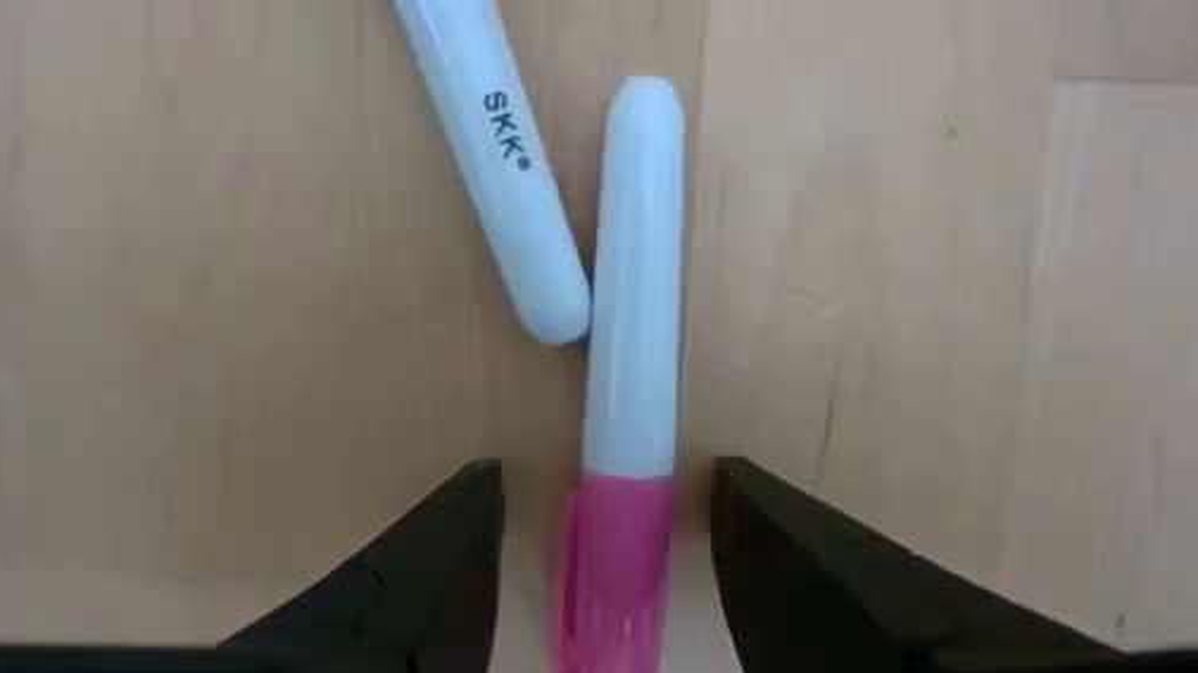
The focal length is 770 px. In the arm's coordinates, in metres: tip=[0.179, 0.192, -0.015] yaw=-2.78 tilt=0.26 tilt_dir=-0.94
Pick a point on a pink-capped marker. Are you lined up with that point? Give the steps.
Pink-capped marker: at (619, 514)
Spot straight below the gripper: (599, 486)
Error right in the picture: about 0.002 m
Error up in the picture: about 0.000 m
Picture right, in the arm's axes = (cos(yaw), sin(yaw)) = (cos(-2.78), sin(-2.78)) = (-0.935, -0.354)
Picture up, in the arm's axes = (-sin(yaw), cos(yaw)) = (0.354, -0.935)
Move = error right * picture right + error up * picture up = 0.002 * (-0.935, -0.354) + 0.000 * (0.354, -0.935) = (-0.002, -0.001) m
New position = tip + move = (0.179, 0.192) + (-0.002, -0.001) = (0.177, 0.191) m
Distance to move = sqrt((-0.002)^2 + (-0.001)^2) = 0.002 m
Lined up (within 0.02 m)? 0.002 < 0.02, so yes
